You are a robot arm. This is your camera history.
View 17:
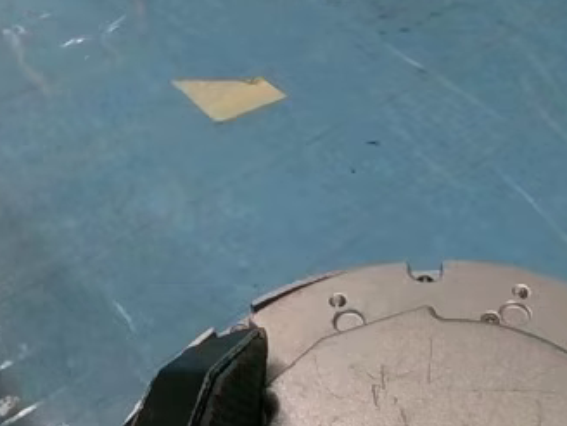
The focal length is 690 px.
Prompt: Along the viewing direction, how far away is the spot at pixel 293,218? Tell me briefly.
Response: It's about 19 centimeters away.

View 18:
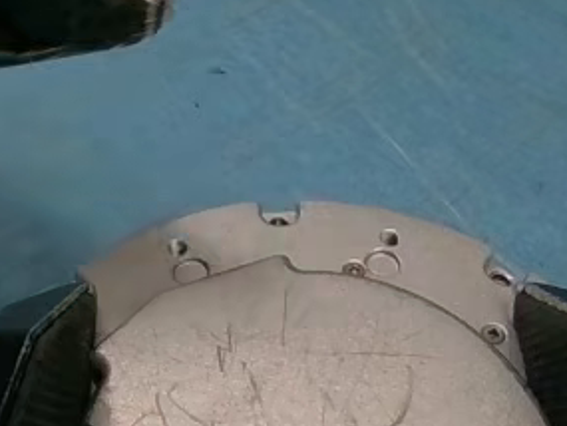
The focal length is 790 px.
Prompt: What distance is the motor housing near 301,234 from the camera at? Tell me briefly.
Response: 11 centimeters, roughly.

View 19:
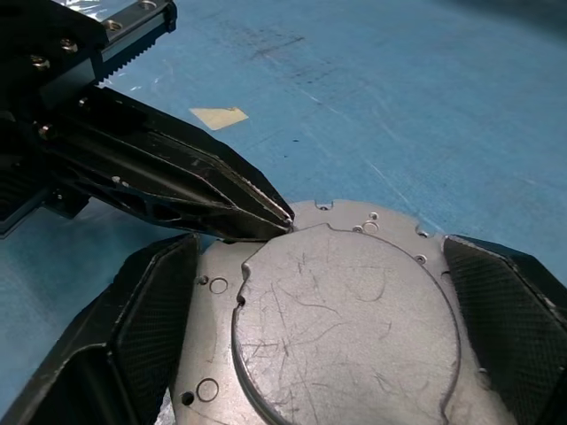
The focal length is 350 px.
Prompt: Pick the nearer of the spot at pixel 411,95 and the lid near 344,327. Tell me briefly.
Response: The lid near 344,327, it seems.

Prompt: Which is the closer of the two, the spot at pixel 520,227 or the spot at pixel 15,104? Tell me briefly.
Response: The spot at pixel 15,104 sits closer.

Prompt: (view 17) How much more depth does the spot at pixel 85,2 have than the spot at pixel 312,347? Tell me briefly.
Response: Roughly 18 centimeters.

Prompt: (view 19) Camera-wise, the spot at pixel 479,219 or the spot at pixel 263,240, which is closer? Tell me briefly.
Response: I'd say the spot at pixel 263,240.

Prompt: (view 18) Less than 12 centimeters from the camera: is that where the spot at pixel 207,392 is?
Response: yes

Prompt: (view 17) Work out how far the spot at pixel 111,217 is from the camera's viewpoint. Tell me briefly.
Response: I'd estimate 19 centimeters.

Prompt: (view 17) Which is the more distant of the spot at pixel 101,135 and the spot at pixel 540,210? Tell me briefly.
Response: It's the spot at pixel 101,135.

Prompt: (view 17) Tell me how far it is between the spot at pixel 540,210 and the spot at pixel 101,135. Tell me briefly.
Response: About 13 centimeters.

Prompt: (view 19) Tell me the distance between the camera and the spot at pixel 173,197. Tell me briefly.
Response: Somewhere near 10 centimeters.

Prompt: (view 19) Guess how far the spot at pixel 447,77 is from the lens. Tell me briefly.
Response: 25 centimeters or so.

